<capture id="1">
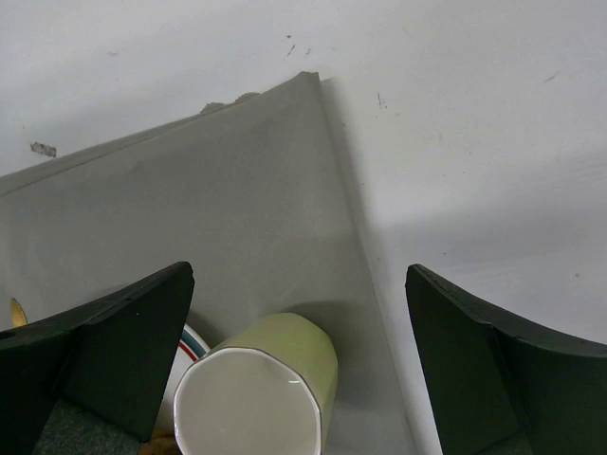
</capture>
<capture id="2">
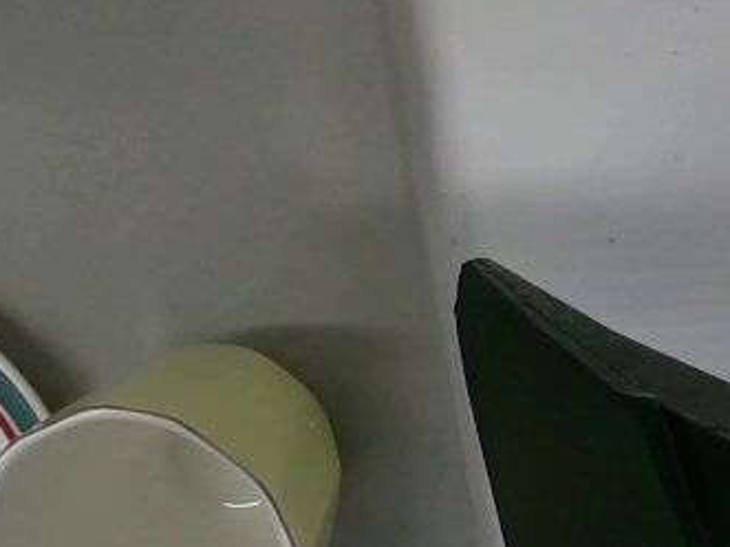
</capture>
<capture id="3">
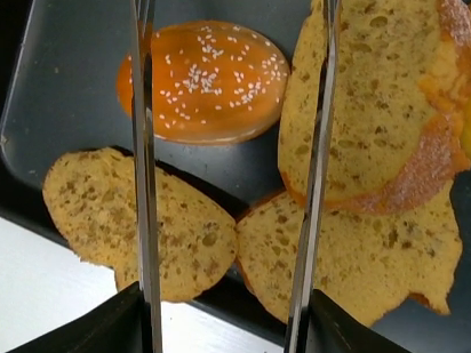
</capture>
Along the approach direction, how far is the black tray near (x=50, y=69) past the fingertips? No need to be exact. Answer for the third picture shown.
about 14 centimeters
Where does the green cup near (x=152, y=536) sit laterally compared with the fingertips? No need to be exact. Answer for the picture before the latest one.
left 2 centimeters
